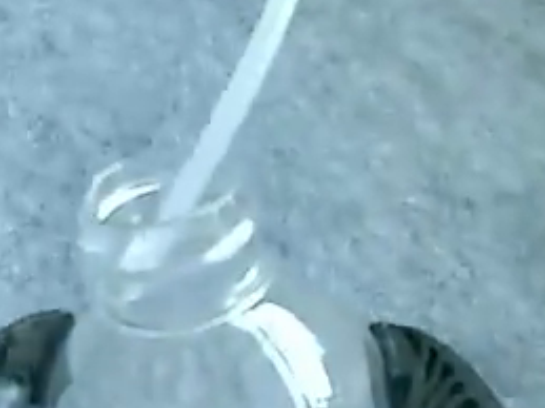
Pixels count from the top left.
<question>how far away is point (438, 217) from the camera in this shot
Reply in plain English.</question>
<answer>From where the picture was taken, point (438, 217) is about 26.0 cm away.</answer>
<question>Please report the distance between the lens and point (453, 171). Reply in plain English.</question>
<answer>Point (453, 171) is at a depth of 26.9 cm.</answer>
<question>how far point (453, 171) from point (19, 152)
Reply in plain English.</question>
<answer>Point (453, 171) and point (19, 152) sit about 11.9 cm from each other.</answer>
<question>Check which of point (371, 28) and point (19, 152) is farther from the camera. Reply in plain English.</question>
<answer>When point (371, 28) and point (19, 152) are compared by camera distance, the farther is point (371, 28).</answer>
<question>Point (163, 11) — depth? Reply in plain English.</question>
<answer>Relative to the camera, point (163, 11) sits at a depth of 27.9 cm.</answer>
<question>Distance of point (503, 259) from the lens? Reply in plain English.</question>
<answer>Looking through the camera, point (503, 259) is about 25.7 cm away.</answer>
